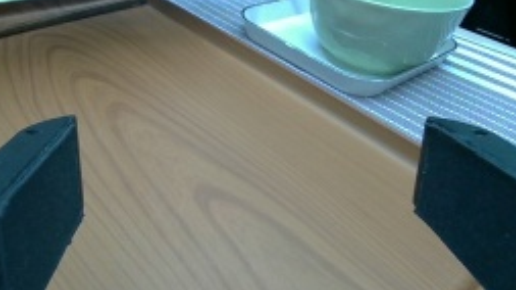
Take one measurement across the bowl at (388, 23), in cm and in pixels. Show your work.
Actual span ≈ 10.4 cm
Edges: (313, 16), (463, 16)
Span in the image = 463 − 313 = 150 px
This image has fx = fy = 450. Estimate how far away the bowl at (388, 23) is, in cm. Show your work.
Distance from the camera = focal length × actual span / span in the image = 450 × 10.4 / 150 = 31.2 cm
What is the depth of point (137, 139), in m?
0.250
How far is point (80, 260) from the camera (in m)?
0.182
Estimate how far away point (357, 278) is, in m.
0.187
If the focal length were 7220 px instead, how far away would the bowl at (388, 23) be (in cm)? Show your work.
Distance from the camera = focal length × actual span / span in the image = 7220 × 10.4 / 150 = 500.6 cm
